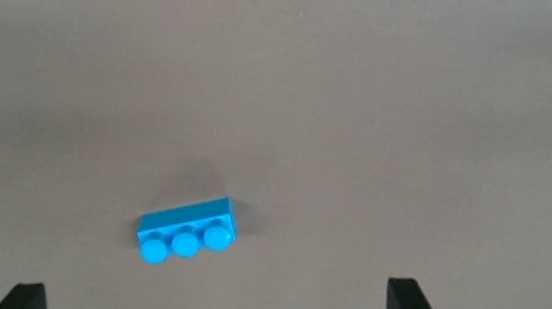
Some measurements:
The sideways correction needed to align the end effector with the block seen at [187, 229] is 5.8 centimeters left.
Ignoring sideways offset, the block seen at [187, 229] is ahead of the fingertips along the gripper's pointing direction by 38.8 centimeters.
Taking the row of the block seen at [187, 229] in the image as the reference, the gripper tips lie below it.
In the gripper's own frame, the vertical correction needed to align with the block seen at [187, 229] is 12.5 centimeters down.
